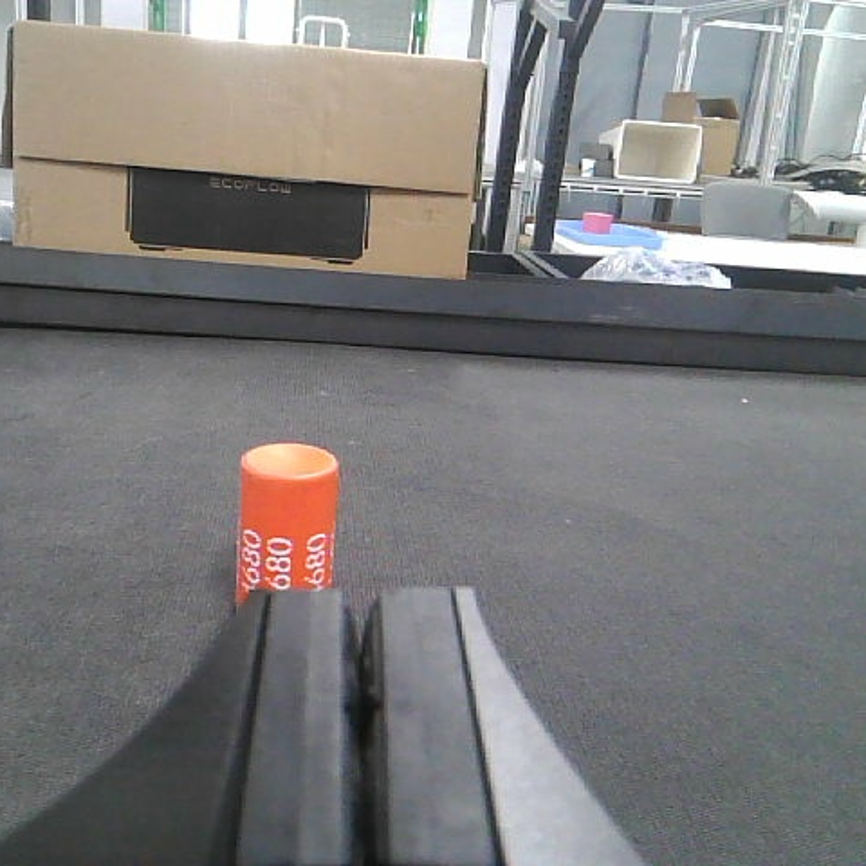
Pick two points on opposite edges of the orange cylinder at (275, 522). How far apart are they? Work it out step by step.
Real size ≈ 4.3 cm
Edge pixels: (241, 521), (335, 526)
Size in pixels = √((335 - 241)² + (526 - 521)²) = 94 px
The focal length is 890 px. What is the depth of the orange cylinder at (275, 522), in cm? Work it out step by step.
Distance from the camera = focal length × real size / size in pixels = 890 × 4.3 / 94 = 40.7 cm
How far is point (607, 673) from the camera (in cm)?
39.9
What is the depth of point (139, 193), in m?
0.88
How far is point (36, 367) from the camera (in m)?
0.79
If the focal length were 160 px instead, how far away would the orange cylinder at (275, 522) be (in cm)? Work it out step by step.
Distance from the camera = focal length × real size / size in pixels = 160 × 4.3 / 94 = 7.3 cm
